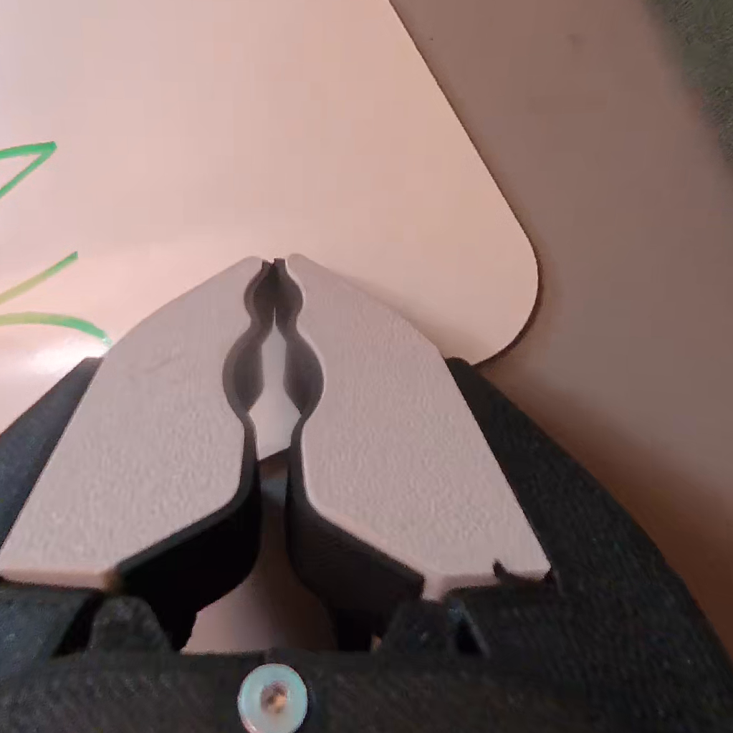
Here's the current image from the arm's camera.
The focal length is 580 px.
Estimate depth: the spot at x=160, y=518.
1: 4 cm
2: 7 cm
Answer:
2: 7 cm
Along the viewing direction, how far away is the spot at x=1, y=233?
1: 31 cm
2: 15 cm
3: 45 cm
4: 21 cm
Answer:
2: 15 cm
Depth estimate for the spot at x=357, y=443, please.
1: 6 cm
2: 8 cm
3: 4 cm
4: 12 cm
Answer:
2: 8 cm
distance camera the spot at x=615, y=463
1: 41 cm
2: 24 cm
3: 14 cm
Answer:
3: 14 cm
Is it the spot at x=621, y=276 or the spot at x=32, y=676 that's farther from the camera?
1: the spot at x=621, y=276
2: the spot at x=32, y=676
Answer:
1: the spot at x=621, y=276
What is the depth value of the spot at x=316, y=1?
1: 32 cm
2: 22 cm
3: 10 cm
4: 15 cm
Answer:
4: 15 cm
